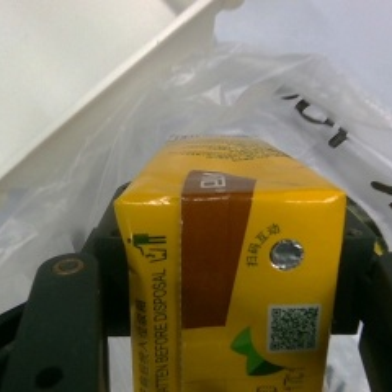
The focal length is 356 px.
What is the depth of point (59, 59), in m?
0.260
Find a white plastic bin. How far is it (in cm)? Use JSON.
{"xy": [19, 90], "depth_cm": 26.1}
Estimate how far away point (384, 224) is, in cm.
22.5
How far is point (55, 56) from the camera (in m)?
0.261
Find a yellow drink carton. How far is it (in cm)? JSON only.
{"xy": [229, 278], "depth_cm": 7.1}
